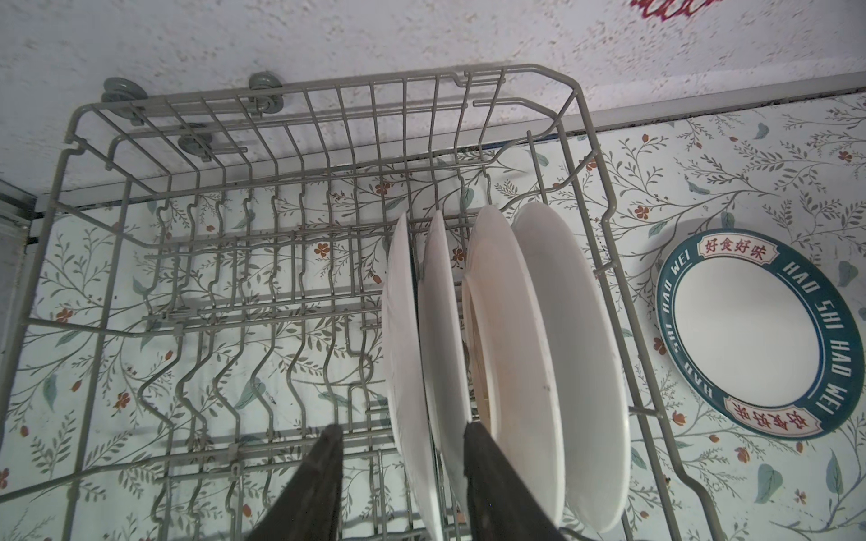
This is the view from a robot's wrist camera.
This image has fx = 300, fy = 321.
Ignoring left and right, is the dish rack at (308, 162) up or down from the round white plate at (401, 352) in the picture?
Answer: Up.
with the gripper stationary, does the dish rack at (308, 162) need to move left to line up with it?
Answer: No.
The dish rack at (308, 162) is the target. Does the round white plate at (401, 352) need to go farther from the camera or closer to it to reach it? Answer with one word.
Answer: Farther.
